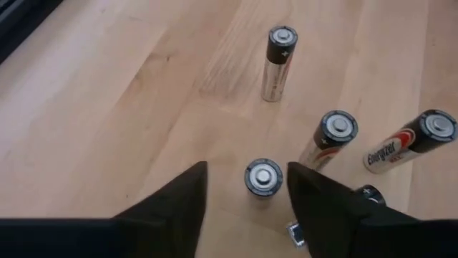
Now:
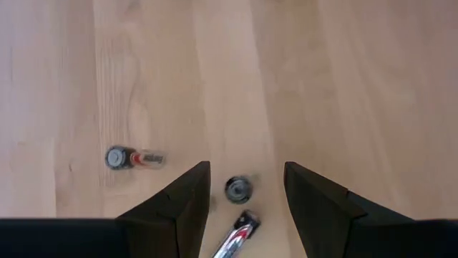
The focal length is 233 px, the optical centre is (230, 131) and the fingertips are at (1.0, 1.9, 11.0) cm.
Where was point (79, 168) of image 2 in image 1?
[177, 63]
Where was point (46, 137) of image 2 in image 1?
[159, 25]
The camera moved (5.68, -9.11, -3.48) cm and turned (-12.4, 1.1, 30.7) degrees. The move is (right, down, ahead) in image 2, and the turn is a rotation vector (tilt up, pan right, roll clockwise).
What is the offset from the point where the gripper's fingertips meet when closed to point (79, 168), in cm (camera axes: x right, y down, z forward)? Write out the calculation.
In image 1: (177, 63)
Lens distortion: small
With the camera's turn undone = (177, 63) rotated by (12.4, -1.1, -30.7) degrees = (125, 48)
Disparity in y = 48 - 168 = -120 px
Pixels from centre = 48 - 131 = -83 px
Depth = (focal length × move down - pixels from centre × move ahead) / disparity = (233 × (-9.11) - (-83) × (-3.48)) / (-120) = (-2122.63 - 288.84) / (-120) = -2411.47 / (-120) = 20.1 cm
Right of the camera ≈ -13.2 cm
Down from the camera ≈ 3.2 cm
Offset = (right, down, depth) - fingertips = (-13.2, 3.2, 20.1) - (1.0, 1.9, 11.0) = (-14.2, 1.3, 9.1) cm
If I closed now, would that point be between the fingertips? no
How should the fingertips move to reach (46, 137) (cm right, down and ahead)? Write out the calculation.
In image 1: (159, 25)
Lens distortion: small
With the camera's turn undone = (159, 25) rotated by (12.4, -1.1, -30.7) degrees = (82, 20)
Disparity in y = 20 - 137 = -117 px
Pixels from centre = 20 - 131 = -111 px
Depth = (focal length × move down - pixels from centre × move ahead) / disparity = (233 × (-9.11) - (-111) × (-3.48)) / (-117) = (-2122.63 - 386.28) / (-117) = -2508.91 / (-117) = 21.4 cm
Right of the camera ≈ -17.2 cm
Down from the camera ≈ 0.6 cm
Offset = (right, down, depth) - fingertips = (-17.2, 0.6, 21.4) - (1.0, 1.9, 11.0) = (-18.2, -1.3, 10.4) cm
If I closed now, would that point be between the fingertips? no
